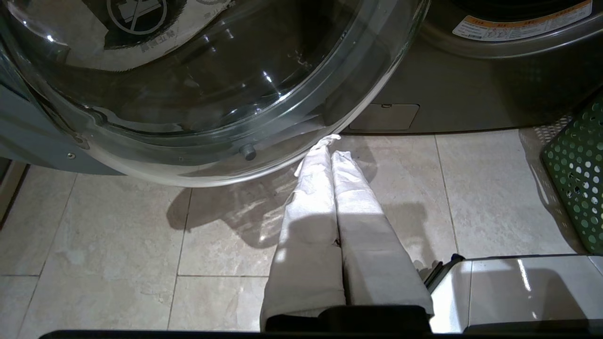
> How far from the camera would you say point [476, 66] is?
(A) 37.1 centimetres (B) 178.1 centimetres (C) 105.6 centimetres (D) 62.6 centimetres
D
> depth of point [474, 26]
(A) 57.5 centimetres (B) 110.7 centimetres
A
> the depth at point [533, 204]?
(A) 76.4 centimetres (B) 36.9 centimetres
A
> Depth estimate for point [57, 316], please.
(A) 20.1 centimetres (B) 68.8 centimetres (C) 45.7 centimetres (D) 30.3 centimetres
B
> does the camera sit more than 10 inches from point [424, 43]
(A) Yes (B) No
A
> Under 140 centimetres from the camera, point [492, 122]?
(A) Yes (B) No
A
